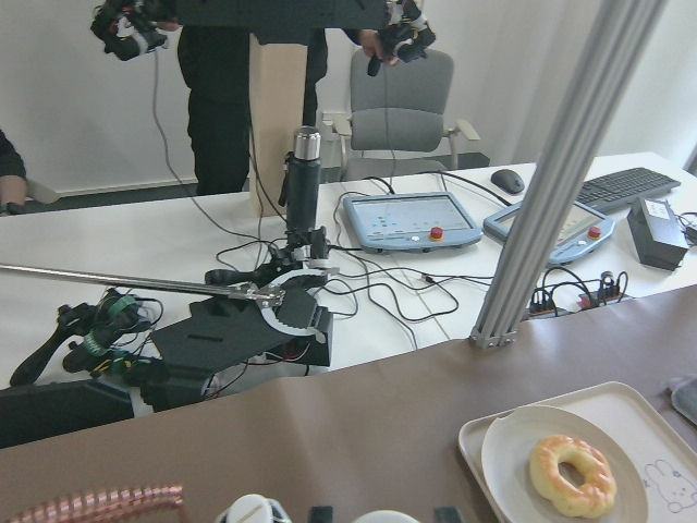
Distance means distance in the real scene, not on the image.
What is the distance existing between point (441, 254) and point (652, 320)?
17.18 inches

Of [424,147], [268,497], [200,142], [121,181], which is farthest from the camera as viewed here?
[121,181]

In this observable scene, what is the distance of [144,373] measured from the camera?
68.8cm

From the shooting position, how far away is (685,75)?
2.21 metres

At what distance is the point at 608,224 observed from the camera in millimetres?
1300

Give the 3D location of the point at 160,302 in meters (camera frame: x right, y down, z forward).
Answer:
(-0.346, 0.070, 0.932)

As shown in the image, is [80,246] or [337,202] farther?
[337,202]

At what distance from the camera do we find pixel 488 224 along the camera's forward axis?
123.2 cm

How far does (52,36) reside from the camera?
193.8 centimetres

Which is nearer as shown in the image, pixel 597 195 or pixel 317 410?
pixel 317 410

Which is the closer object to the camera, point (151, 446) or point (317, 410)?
point (151, 446)

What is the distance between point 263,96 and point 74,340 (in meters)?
0.52

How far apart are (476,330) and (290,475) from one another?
1.244 ft

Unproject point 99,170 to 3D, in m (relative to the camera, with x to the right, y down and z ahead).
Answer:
(-1.152, -0.434, 2.339)

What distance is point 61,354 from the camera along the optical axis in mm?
802

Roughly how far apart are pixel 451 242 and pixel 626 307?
1.235ft

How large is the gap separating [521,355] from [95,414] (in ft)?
2.01

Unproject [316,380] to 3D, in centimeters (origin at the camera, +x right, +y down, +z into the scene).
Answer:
(-4.5, 16.2, 70.3)

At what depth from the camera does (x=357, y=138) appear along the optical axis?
7.096 feet

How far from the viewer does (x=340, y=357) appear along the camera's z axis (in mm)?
886

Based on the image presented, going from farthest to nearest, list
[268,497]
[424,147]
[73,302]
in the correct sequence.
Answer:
[424,147] → [73,302] → [268,497]

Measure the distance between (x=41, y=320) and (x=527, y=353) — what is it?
0.81 m

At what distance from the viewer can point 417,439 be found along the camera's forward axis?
2.145 ft
